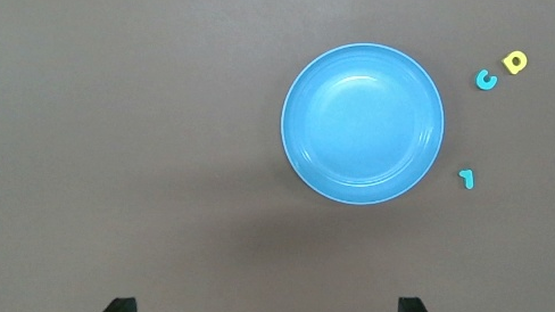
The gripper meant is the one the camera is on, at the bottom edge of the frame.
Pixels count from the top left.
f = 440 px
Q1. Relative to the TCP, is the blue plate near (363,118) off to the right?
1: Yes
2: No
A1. 1

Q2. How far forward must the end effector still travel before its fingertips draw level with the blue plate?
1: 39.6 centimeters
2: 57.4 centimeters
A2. 1

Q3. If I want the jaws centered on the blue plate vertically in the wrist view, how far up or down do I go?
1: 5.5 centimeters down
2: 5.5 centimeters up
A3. 2

